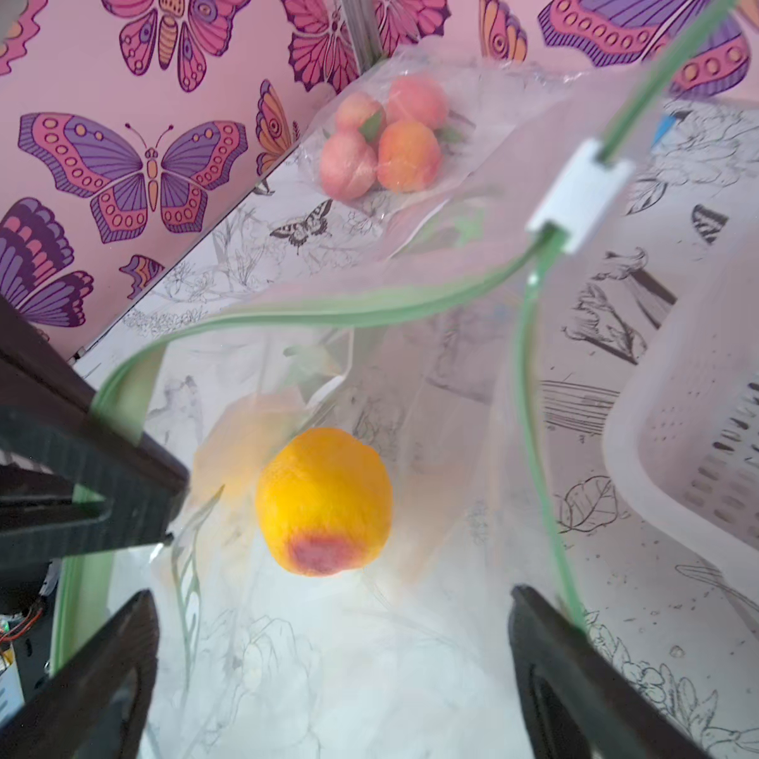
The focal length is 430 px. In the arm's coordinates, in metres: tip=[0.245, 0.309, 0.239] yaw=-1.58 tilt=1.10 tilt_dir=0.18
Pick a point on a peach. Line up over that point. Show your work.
Peach: at (325, 502)
Where the gripper would land: (462, 665)
Gap right in the image ≈ -0.042 m
Gap up in the image ≈ 0.061 m
Image right, in the arm's axes = (cos(yaw), sin(yaw)) = (cos(-1.58), sin(-1.58)) = (-0.009, -1.000)
Image up, in the arm's axes = (-sin(yaw), cos(yaw)) = (1.000, -0.009)
Move = gap right * image right + gap up * image up = -0.042 * (-0.009, -1.000) + 0.061 * (1.000, -0.009) = (0.061, 0.041) m
Target = tip + move = (0.245, 0.309) + (0.061, 0.041) = (0.306, 0.350) m
Distance to move = sqrt(0.061^2 + 0.041^2) = 0.073 m
Lined up already (within 0.02 m)? 0.073 >= 0.02, so no
